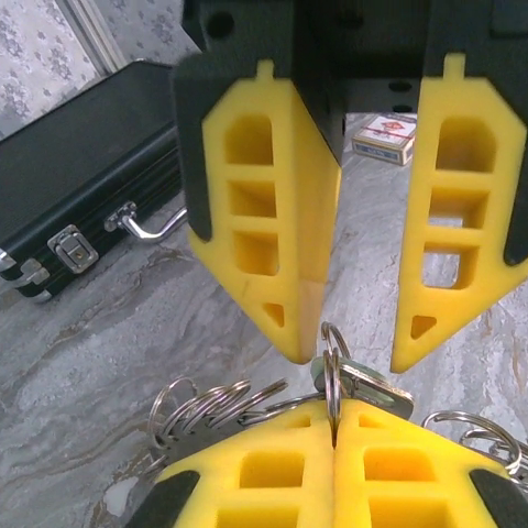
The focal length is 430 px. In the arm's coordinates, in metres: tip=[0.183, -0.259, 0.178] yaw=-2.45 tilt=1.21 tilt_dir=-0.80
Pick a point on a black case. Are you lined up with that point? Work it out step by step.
Black case: pixel (47, 187)
Going straight down, the gripper lands: below the picture
Offset right in the picture ≈ -0.276 m
Offset up in the picture ≈ 0.270 m
Picture right, in the arm's axes = (cos(yaw), sin(yaw)) = (cos(-2.45), sin(-2.45)) = (-0.770, -0.638)
Picture up, in the arm's axes = (-sin(yaw), cos(yaw)) = (0.638, -0.770)
Move = offset right × picture right + offset up × picture up = -0.276 × (-0.770, -0.638) + 0.270 × (0.638, -0.770) = (0.385, -0.032) m
New position = tip + move = (0.183, -0.259) + (0.385, -0.032) = (0.568, -0.291) m
Distance to move = √(0.385² + (-0.032)²) = 0.386 m
Lined up (within 0.02 m)? 0.386 ≥ 0.02, so no
